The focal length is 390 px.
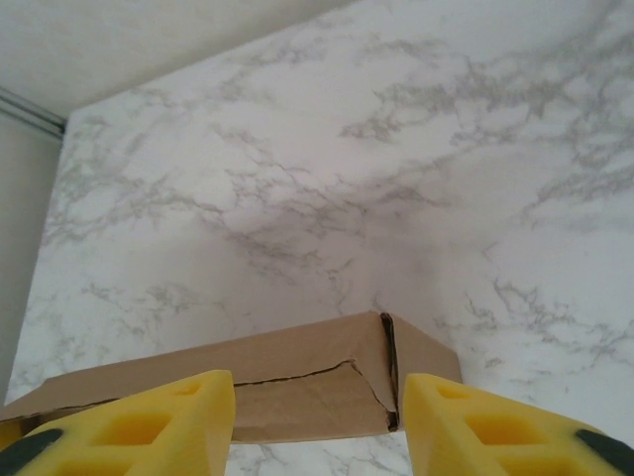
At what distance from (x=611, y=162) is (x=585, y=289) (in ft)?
0.323

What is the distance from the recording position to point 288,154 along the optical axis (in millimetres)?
440

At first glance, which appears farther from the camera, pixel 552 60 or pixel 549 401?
pixel 552 60

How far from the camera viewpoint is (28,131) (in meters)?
0.709

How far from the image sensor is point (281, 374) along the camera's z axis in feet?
0.539

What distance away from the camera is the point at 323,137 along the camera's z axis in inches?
16.63

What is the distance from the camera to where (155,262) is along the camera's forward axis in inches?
19.79

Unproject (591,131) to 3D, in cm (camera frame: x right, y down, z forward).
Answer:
(21.5, -8.6, 30.1)

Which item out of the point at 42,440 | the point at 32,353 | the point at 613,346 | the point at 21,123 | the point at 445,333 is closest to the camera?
the point at 42,440

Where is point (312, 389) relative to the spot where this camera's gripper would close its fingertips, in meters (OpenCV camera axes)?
(-0.003, 0.030, 0.081)

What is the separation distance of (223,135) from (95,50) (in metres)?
0.253

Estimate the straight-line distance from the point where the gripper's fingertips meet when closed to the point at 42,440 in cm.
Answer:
5.5

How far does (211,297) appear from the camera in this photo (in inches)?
17.46

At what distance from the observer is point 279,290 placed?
0.402 m

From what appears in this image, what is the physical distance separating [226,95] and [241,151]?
95 mm

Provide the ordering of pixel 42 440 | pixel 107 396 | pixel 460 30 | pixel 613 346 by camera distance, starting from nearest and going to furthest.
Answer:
pixel 42 440 < pixel 107 396 < pixel 613 346 < pixel 460 30

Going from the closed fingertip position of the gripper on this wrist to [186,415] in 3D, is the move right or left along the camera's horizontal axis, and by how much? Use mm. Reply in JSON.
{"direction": "left", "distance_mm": 24}

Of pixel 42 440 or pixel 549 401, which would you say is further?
pixel 549 401

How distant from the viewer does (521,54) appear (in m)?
0.341

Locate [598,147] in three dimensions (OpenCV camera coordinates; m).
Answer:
(0.217, -0.072, 0.296)

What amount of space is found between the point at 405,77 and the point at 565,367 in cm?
29.3

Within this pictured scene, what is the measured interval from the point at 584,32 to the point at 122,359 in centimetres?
59.2

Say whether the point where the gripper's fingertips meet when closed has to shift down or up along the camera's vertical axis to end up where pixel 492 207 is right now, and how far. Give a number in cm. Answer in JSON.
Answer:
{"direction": "up", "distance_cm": 6.4}

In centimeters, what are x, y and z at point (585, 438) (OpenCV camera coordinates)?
(4.3, 3.1, 6.2)

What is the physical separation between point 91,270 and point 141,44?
0.329 meters

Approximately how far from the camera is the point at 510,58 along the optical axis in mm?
345

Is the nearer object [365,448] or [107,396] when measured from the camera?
[107,396]
